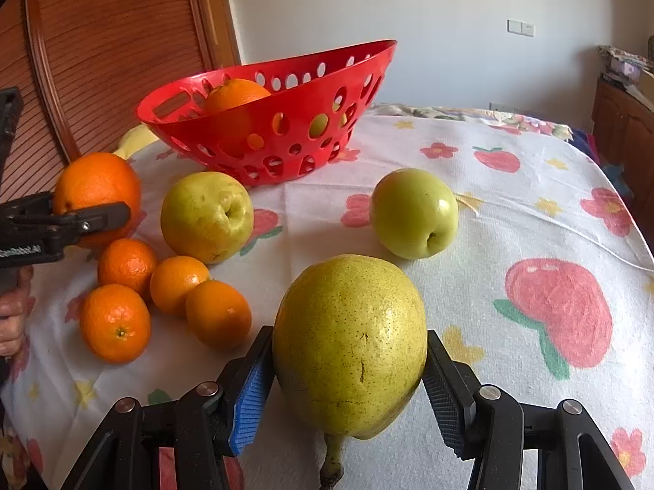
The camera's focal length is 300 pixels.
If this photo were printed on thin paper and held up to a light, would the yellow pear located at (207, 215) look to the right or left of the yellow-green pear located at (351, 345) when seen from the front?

left

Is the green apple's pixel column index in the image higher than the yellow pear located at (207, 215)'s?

yes

